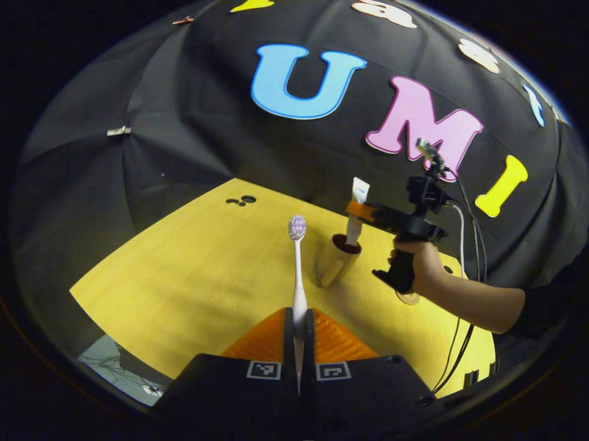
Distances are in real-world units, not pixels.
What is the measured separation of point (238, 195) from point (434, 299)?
65.5cm

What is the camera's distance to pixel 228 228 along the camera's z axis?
1.617 ft

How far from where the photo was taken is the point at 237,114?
1.789 ft

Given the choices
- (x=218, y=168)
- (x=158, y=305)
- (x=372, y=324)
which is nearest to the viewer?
(x=158, y=305)

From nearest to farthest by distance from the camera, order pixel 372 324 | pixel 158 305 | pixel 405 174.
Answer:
pixel 158 305 → pixel 372 324 → pixel 405 174

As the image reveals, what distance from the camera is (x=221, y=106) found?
52.6 centimetres

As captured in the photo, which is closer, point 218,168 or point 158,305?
point 158,305

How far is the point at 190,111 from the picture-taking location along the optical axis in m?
0.522

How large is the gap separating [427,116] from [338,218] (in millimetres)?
524

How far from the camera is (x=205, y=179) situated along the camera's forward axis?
2.329 ft

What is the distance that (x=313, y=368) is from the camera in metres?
0.061

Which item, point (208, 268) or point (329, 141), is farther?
point (329, 141)

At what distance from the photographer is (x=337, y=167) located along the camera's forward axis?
60.5 centimetres

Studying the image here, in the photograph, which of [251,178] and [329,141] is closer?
[329,141]

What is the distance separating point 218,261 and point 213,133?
0.514m

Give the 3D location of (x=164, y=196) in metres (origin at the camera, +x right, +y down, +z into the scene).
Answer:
(-0.499, -0.105, 0.629)

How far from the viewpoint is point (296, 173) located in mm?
663

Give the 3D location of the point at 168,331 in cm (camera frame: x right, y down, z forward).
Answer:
(-19.9, 19.3, 21.1)

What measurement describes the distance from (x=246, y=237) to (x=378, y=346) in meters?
0.415

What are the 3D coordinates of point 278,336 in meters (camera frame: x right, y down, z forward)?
(-0.010, 0.074, 0.093)

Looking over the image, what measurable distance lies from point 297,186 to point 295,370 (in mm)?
674

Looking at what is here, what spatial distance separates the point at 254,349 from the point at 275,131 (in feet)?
2.086

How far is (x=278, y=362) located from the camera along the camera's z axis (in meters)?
0.064
